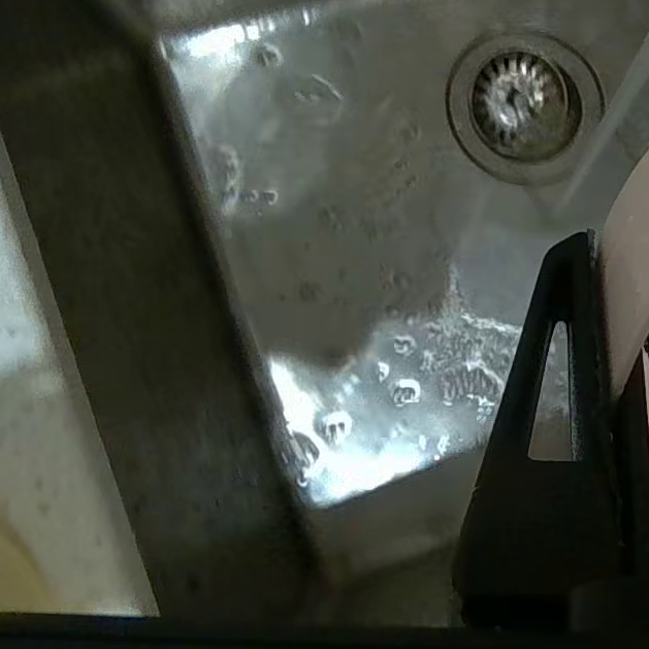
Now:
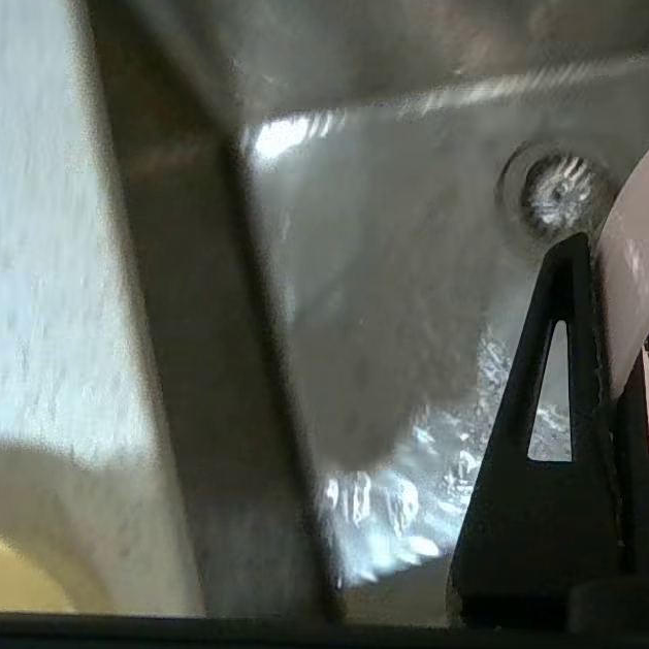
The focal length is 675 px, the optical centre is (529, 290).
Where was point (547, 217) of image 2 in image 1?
[502, 117]
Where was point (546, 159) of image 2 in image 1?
[501, 56]
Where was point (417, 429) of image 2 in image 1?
[375, 350]
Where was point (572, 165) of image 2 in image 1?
[528, 63]
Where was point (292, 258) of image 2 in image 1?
[228, 175]
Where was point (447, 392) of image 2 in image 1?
[404, 311]
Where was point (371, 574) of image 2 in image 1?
[340, 496]
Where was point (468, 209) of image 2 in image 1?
[417, 114]
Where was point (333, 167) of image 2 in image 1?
[265, 72]
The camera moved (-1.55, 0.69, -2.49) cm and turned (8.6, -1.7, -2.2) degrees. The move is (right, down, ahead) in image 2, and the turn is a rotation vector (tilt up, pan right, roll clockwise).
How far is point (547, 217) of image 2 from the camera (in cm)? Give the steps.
Same point in image 1: (502, 117)
Lens distortion: small
Corrected for the turn = (502, 117) rotated by (-8.6, 1.7, 2.2) degrees = (527, 221)
Parallax in x = 527 - 547 = -20 px
Pixels from centre = 527 - 529 = -2 px
Depth = (focal length * move right - pixels from centre * move ahead) / parallax = (675 * (-1.55) - (-2) * (-2.49)) / (-20) = (-1046.25 - 4.98) / (-20) = -1051.23 / (-20) = 52.6 cm
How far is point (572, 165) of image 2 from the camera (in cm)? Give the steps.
Same point in image 1: (528, 63)
Lens distortion: small
Corrected for the turn = (528, 63) rotated by (-8.6, 1.7, 2.2) degrees = (554, 172)
Parallax in x = 554 - 572 = -18 px
Pixels from centre = 554 - 529 = 25 px
Depth = (focal length * move right - pixels from centre * move ahead) / parallax = (675 * (-1.55) - 25 * (-2.49)) / (-18) = (-1046.25 - (-62.25)) / (-18) = -984 / (-18) = 54.7 cm
